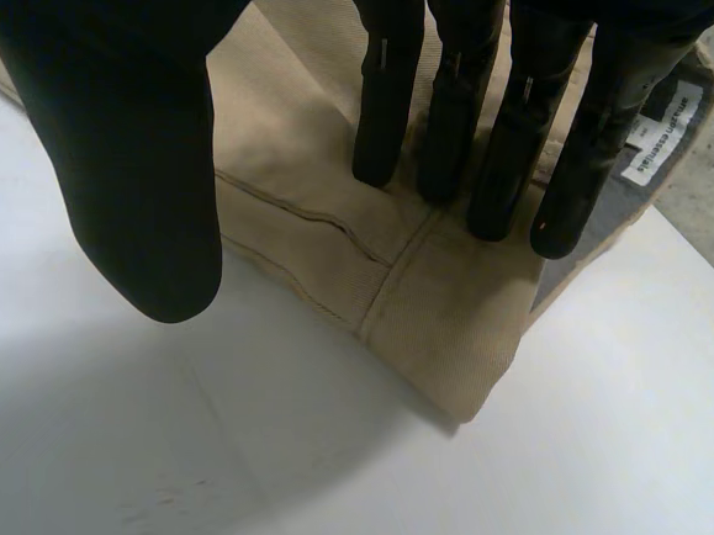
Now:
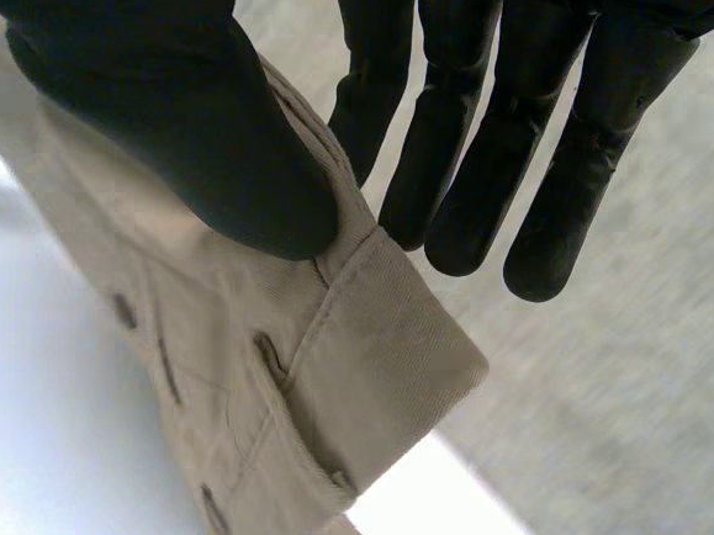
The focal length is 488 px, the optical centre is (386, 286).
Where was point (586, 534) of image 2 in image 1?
out of view
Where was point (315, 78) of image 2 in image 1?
out of view
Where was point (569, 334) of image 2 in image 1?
out of view
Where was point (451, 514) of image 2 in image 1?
[695, 303]
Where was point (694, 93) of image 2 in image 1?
out of view
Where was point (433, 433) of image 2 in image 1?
[659, 212]
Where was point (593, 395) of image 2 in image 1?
out of view
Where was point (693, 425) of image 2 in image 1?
out of view
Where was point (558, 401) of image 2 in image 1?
out of view
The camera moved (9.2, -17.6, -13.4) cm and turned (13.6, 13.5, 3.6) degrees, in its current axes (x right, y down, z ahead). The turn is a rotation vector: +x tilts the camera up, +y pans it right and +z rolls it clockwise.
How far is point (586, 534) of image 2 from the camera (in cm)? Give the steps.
Match in image 1: out of view, so can't triangulate
Estimated depth ≈ 63.0 cm
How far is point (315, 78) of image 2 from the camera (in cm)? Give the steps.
Match in image 1: out of view, so can't triangulate
Estimated depth ≈ 79.6 cm
